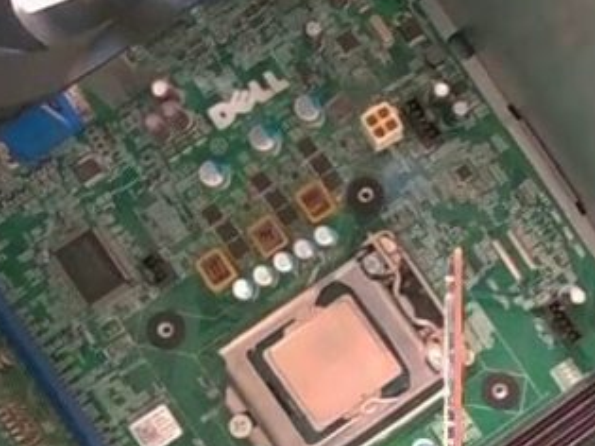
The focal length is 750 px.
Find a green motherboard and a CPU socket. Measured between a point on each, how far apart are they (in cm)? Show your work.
Green motherboard: at (220, 259), depth ≈ 22.8 cm
CPU socket: at (329, 371), depth ≈ 22.9 cm
Offset in the image plane ≈ 4.8 cm
Depth offset = 22.9 - 22.8 = 0.1 cm
Distance = sqrt(offset in the image plane^2 + depth offset^2) = sqrt(4.8^2 + 0.1^2) = 4.8 cm
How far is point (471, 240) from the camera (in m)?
0.240
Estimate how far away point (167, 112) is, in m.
0.222
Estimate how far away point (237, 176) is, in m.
0.235
